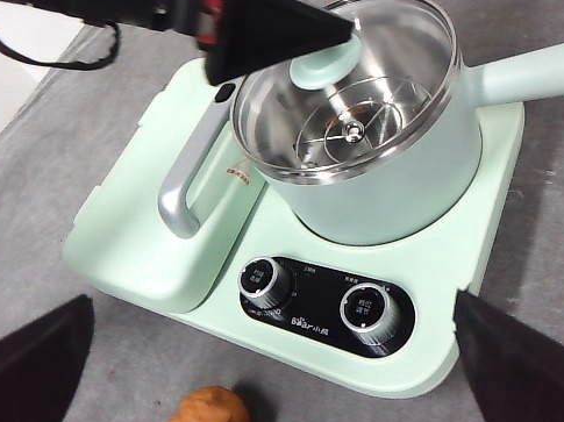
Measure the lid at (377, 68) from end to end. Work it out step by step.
Physical size ≈ 15.3 cm
Opposite edges: (261, 169), (443, 12)
Size in pixels = √((443 − 261)² + (169 − 12)²) = 240 px
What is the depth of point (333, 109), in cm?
35.8
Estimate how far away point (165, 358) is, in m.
0.467
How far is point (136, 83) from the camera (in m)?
0.782
